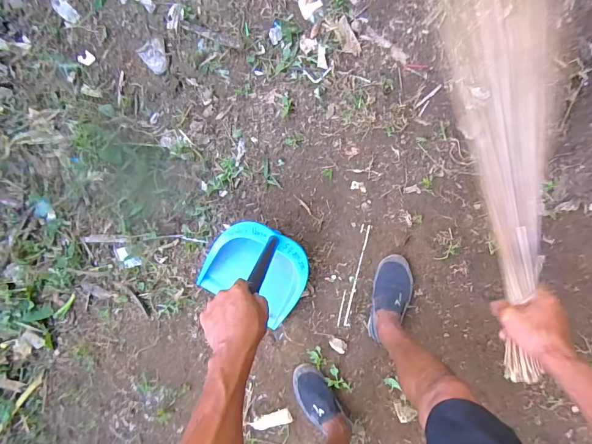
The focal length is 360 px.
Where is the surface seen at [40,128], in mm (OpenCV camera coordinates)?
(-772, -284, 1080)

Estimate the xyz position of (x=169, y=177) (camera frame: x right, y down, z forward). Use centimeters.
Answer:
(-38.3, -13.6, 107.8)

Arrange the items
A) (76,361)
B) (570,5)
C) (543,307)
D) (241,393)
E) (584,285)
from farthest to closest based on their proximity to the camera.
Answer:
(76,361), (584,285), (570,5), (543,307), (241,393)

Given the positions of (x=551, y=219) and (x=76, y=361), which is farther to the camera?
(x=76, y=361)

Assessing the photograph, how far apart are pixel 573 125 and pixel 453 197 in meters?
0.35

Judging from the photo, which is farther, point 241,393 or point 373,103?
point 373,103

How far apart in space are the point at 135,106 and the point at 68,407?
3.331ft

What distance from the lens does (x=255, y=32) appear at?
3.265 feet

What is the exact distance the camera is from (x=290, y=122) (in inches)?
41.06

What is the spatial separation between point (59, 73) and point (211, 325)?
990 millimetres

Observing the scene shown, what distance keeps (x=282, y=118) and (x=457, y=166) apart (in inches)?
20.89

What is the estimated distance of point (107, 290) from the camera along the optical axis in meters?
1.14

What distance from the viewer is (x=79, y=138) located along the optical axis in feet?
3.48

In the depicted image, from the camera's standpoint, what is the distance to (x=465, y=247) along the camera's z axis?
1.06 meters

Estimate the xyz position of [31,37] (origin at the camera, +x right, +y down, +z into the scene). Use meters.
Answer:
(-0.786, -0.548, 1.061)

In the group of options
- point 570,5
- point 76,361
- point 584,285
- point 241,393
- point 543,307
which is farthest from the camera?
point 76,361

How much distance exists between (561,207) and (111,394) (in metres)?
1.49

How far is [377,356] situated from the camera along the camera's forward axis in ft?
3.66

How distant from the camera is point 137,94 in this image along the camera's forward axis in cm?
105.1

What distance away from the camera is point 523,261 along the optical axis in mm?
546

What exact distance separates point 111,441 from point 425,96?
1.45 m

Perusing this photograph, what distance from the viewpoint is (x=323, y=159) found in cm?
107.4
